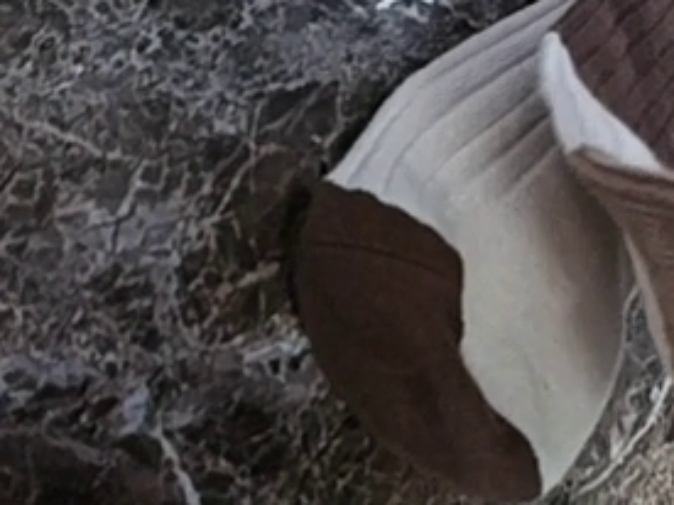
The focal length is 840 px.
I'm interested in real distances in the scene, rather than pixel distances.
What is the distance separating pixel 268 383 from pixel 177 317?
0.065 ft

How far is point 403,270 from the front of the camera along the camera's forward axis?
132 mm

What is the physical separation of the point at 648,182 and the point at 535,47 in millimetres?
51

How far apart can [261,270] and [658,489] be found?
132 mm

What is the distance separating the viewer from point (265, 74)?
141 millimetres

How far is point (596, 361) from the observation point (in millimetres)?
148

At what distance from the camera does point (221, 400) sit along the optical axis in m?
0.133

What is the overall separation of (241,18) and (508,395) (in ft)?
0.255

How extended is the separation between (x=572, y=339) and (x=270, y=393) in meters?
0.053

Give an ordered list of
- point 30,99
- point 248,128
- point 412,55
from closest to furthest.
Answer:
1. point 30,99
2. point 248,128
3. point 412,55

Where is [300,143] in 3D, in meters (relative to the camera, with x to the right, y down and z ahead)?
(-0.006, -0.019, 0.144)

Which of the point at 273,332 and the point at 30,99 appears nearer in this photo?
the point at 30,99

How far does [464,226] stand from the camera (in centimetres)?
13.6

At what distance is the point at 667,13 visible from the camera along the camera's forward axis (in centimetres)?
17.2

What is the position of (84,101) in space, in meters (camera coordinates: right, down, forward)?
(-0.038, -0.022, 0.121)

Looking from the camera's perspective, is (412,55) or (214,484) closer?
(214,484)

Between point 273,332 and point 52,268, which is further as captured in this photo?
point 273,332

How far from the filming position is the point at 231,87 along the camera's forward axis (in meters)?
0.136

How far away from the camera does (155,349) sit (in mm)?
126

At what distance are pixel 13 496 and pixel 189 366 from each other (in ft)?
0.112

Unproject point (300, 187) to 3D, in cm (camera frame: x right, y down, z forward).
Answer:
(-0.6, -1.1, 14.4)

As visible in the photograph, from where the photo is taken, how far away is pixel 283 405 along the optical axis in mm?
139

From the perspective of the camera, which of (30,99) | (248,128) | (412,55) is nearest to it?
(30,99)
